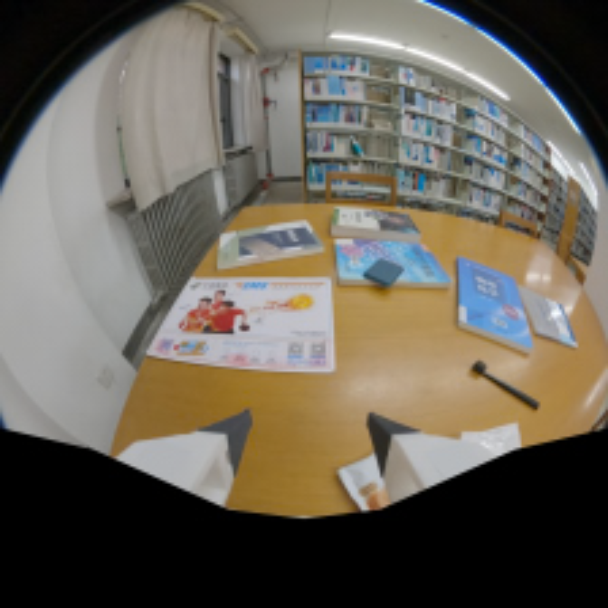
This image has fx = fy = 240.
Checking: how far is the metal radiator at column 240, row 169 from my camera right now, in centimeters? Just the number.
283.8
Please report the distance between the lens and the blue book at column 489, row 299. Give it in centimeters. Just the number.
40.8
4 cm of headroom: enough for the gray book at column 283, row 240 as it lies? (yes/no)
yes
